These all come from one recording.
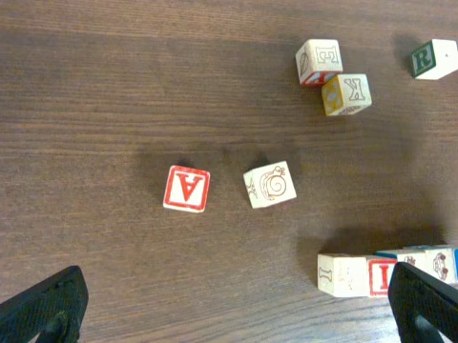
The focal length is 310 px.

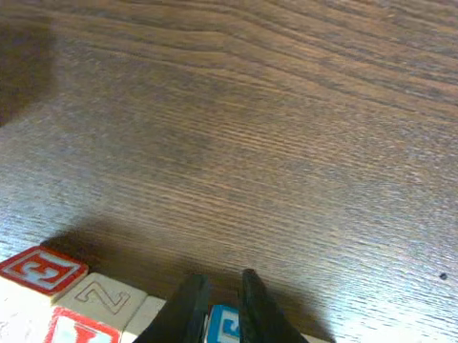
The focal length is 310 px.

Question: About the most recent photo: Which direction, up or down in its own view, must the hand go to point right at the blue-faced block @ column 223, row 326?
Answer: down

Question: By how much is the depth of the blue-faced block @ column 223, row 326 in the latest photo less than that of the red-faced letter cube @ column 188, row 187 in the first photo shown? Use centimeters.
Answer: 9.6 cm

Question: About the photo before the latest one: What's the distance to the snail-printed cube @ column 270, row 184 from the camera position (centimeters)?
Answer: approx. 24.4 cm

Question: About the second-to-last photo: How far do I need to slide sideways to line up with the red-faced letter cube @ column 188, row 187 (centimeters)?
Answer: left: 3.7 cm

